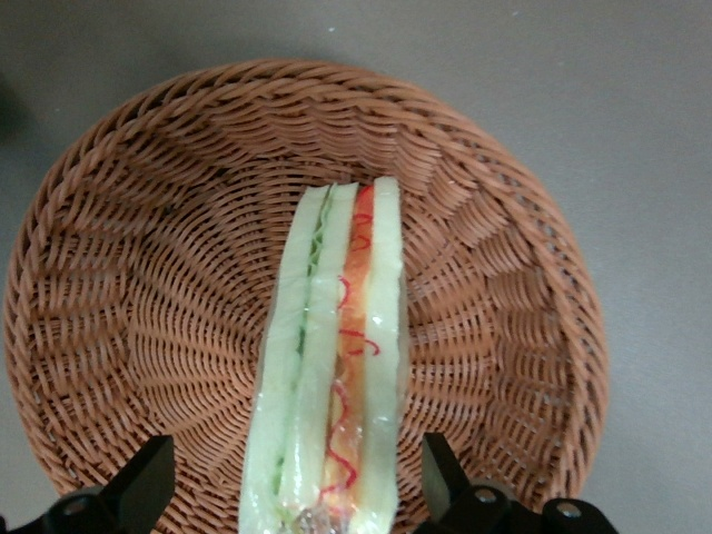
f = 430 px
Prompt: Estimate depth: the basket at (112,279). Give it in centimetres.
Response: It's about 24.2 cm away.

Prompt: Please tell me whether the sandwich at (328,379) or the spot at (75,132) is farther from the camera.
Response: The spot at (75,132), I'd say.

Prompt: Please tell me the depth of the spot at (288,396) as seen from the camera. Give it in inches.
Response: It's about 5.7 in away.

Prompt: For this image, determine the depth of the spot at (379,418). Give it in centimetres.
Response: It's roughly 14.0 cm from the lens.

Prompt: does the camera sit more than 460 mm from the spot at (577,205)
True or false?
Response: False

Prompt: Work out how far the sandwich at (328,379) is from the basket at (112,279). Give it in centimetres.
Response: My estimate is 16.4 cm.

